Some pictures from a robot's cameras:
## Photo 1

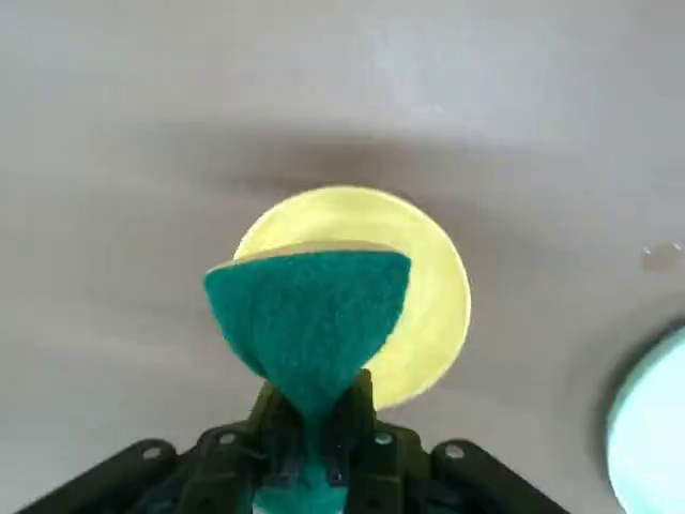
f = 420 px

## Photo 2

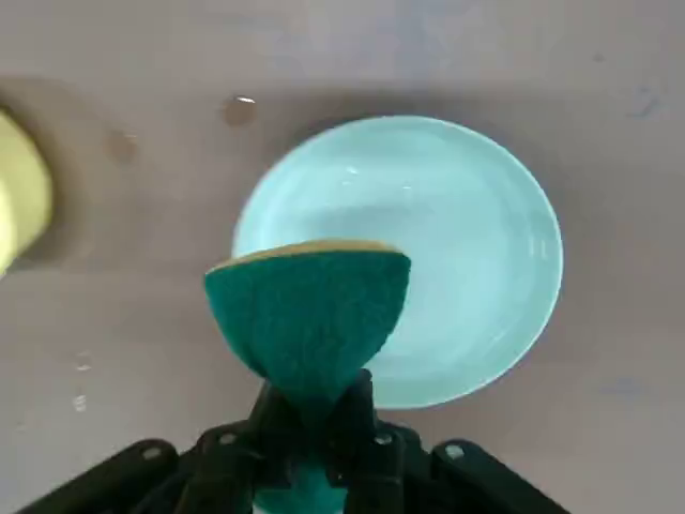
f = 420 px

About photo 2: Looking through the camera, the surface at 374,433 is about 10.7 cm away.
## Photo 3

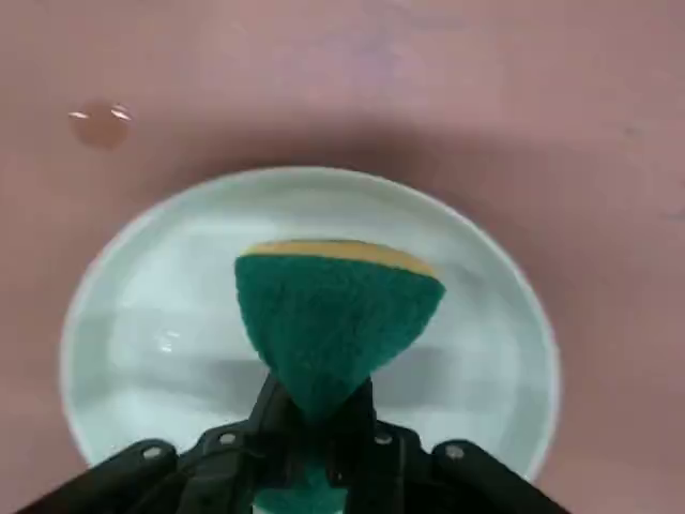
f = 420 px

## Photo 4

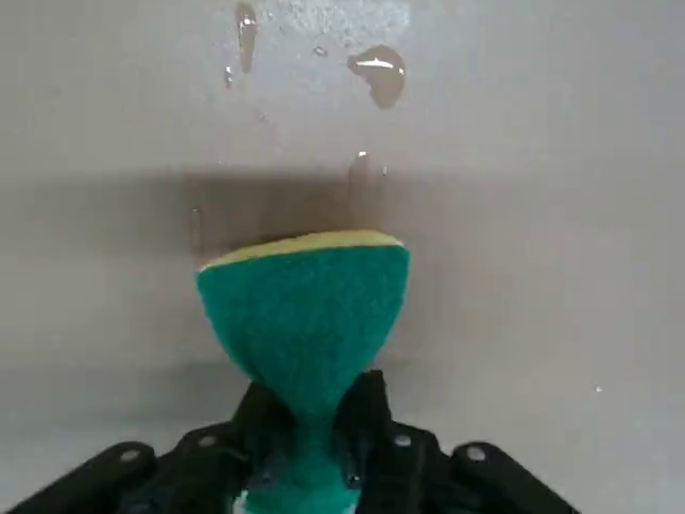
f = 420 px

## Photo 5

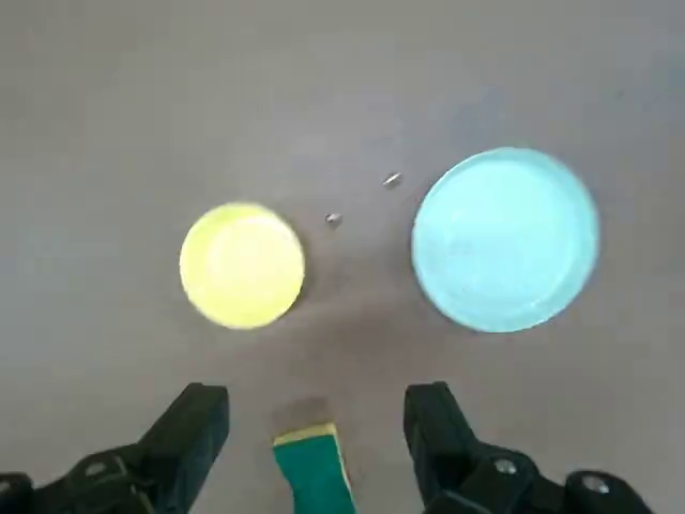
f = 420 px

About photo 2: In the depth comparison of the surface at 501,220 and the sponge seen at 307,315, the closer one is the sponge seen at 307,315.
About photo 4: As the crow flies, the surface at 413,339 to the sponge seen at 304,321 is 7.2 cm.
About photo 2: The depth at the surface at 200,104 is 21.7 cm.
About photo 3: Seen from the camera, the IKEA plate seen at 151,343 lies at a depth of 16.4 cm.
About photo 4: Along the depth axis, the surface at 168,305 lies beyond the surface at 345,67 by 2.5 cm.
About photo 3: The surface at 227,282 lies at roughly 15.6 cm from the camera.
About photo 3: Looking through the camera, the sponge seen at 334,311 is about 12.5 cm away.
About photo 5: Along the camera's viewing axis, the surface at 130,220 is 43.5 cm out.
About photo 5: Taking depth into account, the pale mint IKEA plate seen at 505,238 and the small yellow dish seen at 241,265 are 27.6 cm apart.
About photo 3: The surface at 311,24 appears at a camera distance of 12.9 cm.
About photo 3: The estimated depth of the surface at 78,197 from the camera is 14.9 cm.
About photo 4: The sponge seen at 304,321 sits 12.1 cm from the camera.
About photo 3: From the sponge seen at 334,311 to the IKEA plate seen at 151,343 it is 8.6 cm.
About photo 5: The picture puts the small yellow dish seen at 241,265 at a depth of 43.1 cm.
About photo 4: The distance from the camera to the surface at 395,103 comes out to 14.5 cm.
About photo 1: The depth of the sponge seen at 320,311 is 12.3 cm.
